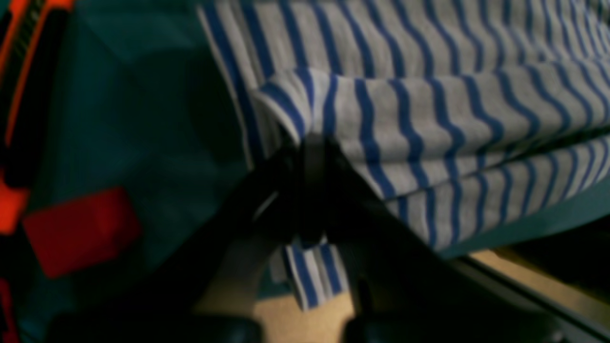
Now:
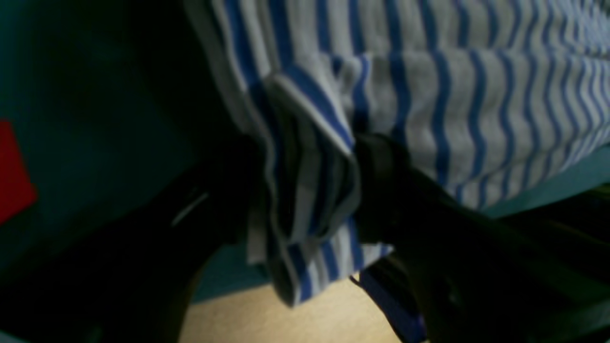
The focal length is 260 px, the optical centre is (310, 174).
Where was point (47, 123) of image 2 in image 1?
[154, 192]
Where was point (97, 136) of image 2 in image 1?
[182, 198]
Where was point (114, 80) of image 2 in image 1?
[191, 162]
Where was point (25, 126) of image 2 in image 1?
[142, 194]
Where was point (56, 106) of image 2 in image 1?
[159, 181]
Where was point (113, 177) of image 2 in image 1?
[190, 224]
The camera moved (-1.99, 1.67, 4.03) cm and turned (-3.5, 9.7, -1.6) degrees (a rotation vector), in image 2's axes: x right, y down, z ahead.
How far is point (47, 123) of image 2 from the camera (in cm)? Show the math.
Match in image 1: (154, 192)
Lens distortion: small
Corrected for the turn = (154, 192) rotated by (3.5, -9.7, 1.6) degrees = (87, 172)
Disparity in y = 172 - 123 = 49 px
Pixels from centre = 172 - 174 = -2 px
Depth = (focal length · move down - pixels from centre · move ahead) / disparity = (260 · 1.67 - (-2) · 4.03) / 49 = (434.2 - (-8.06)) / 49 = 442.26 / 49 = 9.0 cm
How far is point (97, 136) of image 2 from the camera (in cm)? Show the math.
Match in image 1: (182, 198)
Lens distortion: small
Corrected for the turn = (182, 198) rotated by (3.5, -9.7, 1.6) degrees = (122, 179)
Disparity in y = 179 - 136 = 43 px
Pixels from centre = 179 - 174 = 5 px
Depth = (focal length · move down - pixels from centre · move ahead) / disparity = (260 · 1.67 - 5 · 4.03) / 43 = (434.2 - 20.15) / 43 = 414.05 / 43 = 9.6 cm
